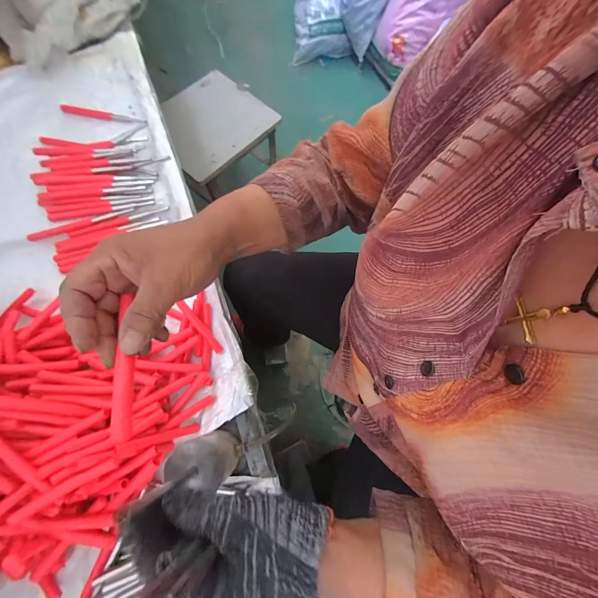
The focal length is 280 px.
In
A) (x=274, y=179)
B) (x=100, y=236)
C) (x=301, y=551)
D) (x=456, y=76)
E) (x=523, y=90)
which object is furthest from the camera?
(x=100, y=236)

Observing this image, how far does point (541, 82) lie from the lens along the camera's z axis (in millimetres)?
138

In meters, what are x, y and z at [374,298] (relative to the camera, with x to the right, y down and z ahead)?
(0.071, -0.001, 0.269)

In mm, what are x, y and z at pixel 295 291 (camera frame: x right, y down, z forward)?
(-6, -14, 525)

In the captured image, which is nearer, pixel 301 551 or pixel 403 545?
pixel 301 551

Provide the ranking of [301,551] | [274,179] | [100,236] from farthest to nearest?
[100,236] → [274,179] → [301,551]

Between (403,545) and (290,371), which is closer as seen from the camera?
(403,545)

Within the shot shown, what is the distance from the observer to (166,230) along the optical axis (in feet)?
0.74

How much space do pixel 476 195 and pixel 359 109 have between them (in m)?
1.45

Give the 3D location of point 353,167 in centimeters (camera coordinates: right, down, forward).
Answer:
(5.8, -13.9, 29.9)

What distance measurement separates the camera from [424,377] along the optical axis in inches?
8.70

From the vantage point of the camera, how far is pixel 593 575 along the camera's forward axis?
140 millimetres

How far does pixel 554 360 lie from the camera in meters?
0.15

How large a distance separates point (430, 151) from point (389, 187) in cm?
5.0

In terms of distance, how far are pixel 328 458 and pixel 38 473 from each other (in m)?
0.62

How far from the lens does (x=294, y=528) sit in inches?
7.74

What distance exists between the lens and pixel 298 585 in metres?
0.18

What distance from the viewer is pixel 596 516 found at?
5.64 inches

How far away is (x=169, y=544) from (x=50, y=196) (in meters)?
0.56

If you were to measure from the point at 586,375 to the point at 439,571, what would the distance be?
0.18 metres

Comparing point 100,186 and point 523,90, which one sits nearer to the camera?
point 523,90

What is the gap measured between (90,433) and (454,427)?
0.39 meters

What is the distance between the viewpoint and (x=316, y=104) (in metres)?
1.41
